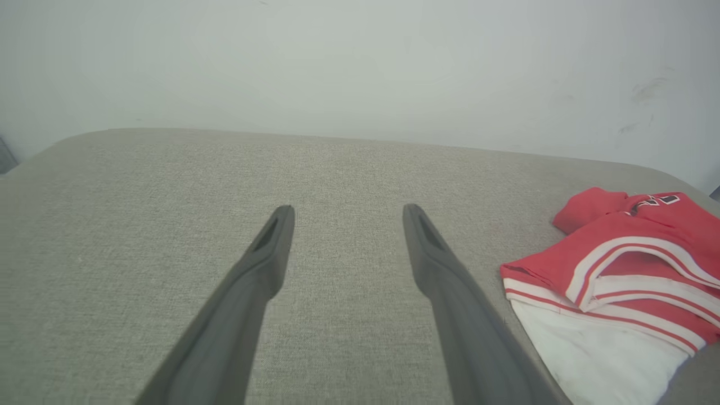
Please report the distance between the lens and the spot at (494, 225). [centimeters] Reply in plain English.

The distance from the camera to the spot at (494, 225) is 28.8 cm.

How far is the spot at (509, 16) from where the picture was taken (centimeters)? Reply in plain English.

Relative to the camera, the spot at (509, 16) sits at a depth of 48.9 cm.

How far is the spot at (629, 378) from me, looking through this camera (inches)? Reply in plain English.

The distance from the camera to the spot at (629, 378) is 6.7 in.

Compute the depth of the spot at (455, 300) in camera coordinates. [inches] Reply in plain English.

Relative to the camera, the spot at (455, 300) sits at a depth of 2.6 in.

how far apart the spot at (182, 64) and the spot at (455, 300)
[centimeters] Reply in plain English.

The 3D distance between the spot at (182, 64) and the spot at (455, 300) comes to 62.0 cm.

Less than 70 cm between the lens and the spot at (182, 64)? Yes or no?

Yes.

